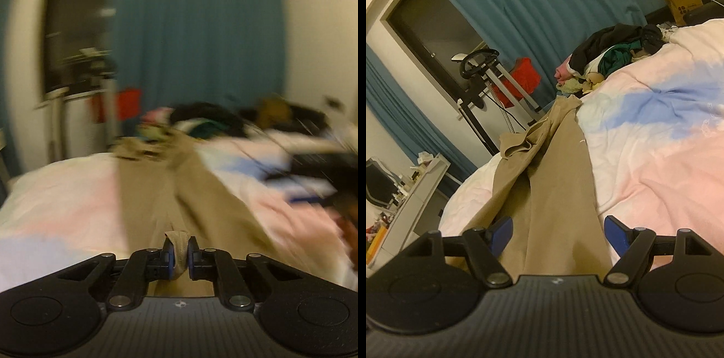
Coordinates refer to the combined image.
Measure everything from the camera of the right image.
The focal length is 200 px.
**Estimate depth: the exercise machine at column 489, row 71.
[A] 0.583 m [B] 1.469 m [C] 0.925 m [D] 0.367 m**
[C] 0.925 m

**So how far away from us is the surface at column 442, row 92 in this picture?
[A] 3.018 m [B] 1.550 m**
[B] 1.550 m

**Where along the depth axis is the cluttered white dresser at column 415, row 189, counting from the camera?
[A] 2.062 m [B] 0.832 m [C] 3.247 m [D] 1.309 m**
[D] 1.309 m

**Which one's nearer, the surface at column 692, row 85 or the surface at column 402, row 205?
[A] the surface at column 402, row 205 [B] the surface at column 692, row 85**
[B] the surface at column 692, row 85

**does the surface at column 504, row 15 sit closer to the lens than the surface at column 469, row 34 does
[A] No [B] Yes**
[B] Yes

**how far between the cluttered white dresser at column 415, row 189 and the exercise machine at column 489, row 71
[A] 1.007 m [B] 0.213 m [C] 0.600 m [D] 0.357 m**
[A] 1.007 m

